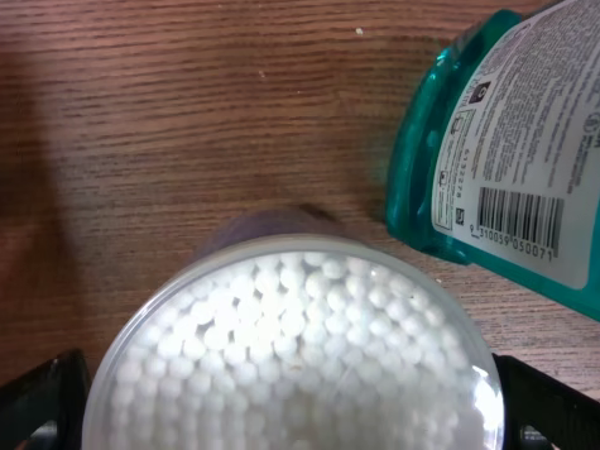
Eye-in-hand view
<question>How far left/right, up/down and in/out from the fingertips is the bottle near (545,188)? Report lengths in millimetres. Roughly is fine.</question>
<answer>42 mm right, 47 mm up and 6 mm back.</answer>
